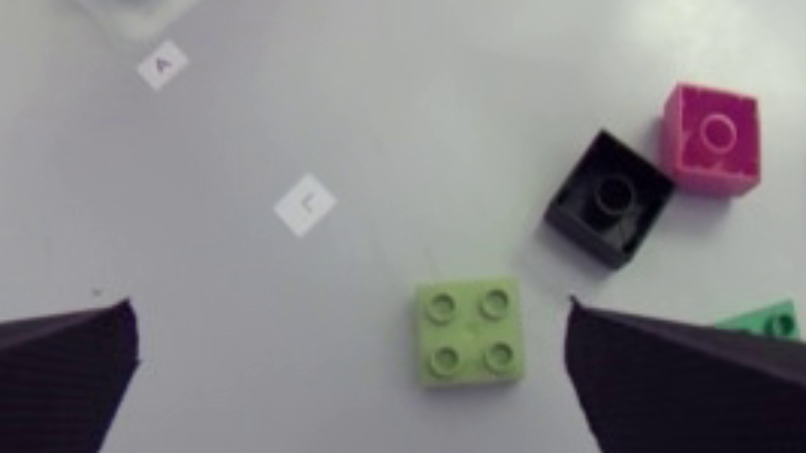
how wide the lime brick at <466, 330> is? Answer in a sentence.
The lime brick at <466, 330> is approximately 3.1 centimeters in width.
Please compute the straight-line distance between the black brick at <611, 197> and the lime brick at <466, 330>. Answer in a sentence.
A string stretched from the black brick at <611, 197> to the lime brick at <466, 330> would measure 6.4 centimeters.
